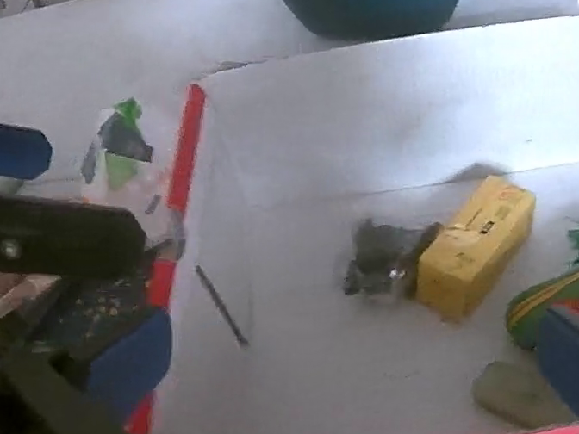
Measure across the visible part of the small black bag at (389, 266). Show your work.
Physical span: about 3.9 cm
Endpoints: (388, 294), (393, 224)
Apparent span = sqrt((393 - 388)^2 + (294 - 224)^2) = 70 px
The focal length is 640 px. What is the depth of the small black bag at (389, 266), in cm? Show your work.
Distance = focal length * physical span / apparent span = 640 * 3.9 / 70 = 35.7 cm
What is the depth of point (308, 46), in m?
0.544
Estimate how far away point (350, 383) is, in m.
0.319
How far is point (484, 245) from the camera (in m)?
0.328
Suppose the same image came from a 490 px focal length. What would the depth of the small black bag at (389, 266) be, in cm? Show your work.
Distance = focal length * physical span / apparent span = 490 * 3.9 / 70 = 27.3 cm
